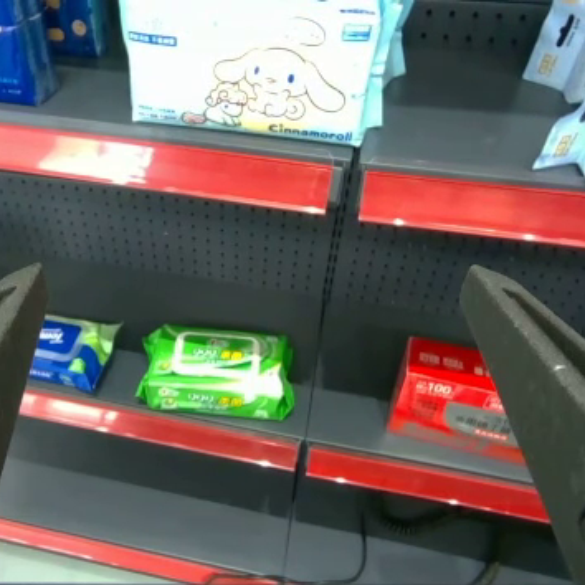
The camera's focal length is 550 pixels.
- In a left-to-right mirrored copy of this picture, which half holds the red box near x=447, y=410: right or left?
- left
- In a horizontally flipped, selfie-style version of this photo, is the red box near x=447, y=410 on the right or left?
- left
